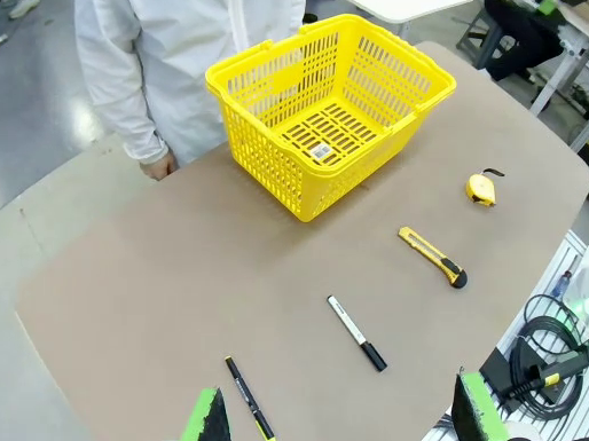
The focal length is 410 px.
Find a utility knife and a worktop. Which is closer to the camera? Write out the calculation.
Utility knife: at (433, 258), depth: about 69.3 cm
Worktop: at (174, 282), depth: about 60.6 cm
Compare the depths: 60.6 < 69.3
Closer to the camera: worktop
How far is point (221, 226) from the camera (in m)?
0.659
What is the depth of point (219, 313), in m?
0.600
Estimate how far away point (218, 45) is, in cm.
66.3
